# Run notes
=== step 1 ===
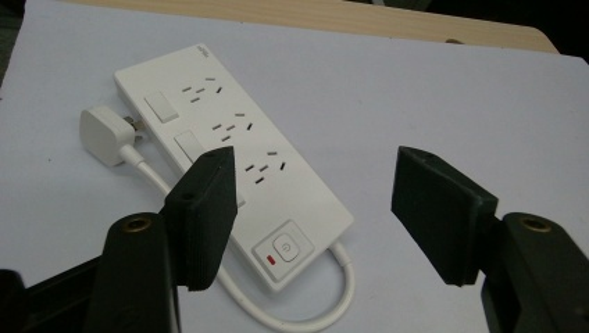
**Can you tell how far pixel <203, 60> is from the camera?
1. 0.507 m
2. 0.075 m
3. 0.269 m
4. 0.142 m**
3

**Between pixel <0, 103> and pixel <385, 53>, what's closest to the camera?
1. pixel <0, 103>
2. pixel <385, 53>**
1

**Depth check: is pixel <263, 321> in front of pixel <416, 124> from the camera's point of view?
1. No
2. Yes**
2

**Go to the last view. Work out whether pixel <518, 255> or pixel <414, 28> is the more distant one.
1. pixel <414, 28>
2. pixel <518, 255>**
1

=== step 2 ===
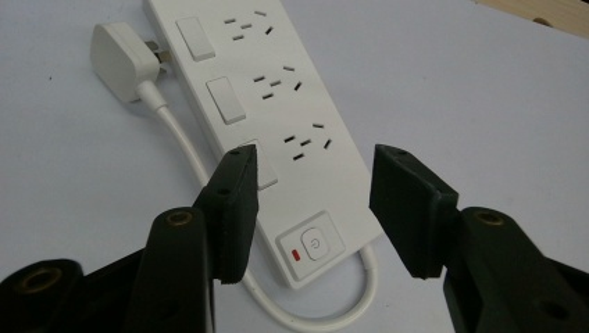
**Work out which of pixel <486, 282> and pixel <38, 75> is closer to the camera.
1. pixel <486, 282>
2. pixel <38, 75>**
1

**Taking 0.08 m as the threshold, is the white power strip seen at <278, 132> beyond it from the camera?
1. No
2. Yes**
2

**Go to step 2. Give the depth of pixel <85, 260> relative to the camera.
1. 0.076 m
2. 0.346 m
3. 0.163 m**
3

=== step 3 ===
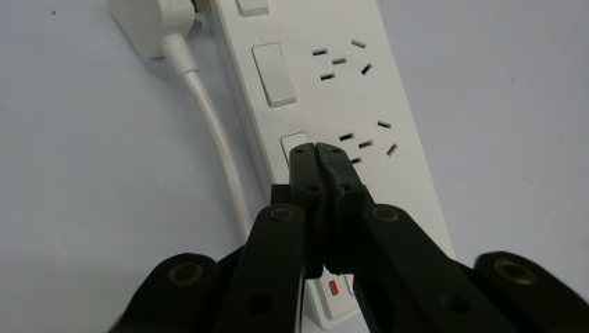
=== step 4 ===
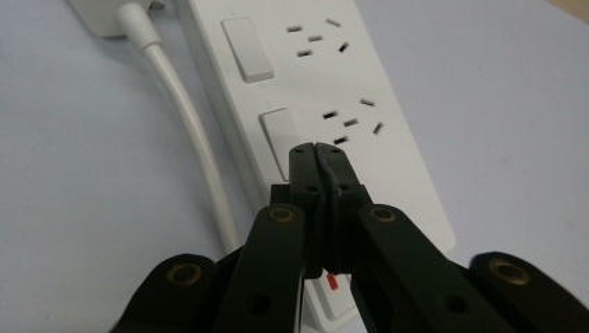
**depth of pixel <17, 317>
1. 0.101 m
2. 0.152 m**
1

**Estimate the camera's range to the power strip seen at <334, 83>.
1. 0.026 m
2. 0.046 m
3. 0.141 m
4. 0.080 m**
3

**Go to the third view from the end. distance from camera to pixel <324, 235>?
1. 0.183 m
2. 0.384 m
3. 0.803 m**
1

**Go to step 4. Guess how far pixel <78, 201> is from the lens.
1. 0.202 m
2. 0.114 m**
2

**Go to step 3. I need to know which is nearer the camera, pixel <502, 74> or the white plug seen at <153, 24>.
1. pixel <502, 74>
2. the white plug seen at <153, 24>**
2

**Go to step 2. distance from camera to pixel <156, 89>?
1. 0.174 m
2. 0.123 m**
1

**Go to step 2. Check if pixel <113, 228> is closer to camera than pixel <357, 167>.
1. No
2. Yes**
2

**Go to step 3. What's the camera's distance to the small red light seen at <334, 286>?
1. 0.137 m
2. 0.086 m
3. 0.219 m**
1

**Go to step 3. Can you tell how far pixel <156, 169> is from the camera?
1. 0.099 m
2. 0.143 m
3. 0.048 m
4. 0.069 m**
2

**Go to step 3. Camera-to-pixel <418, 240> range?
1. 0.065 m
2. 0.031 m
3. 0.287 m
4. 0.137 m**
1

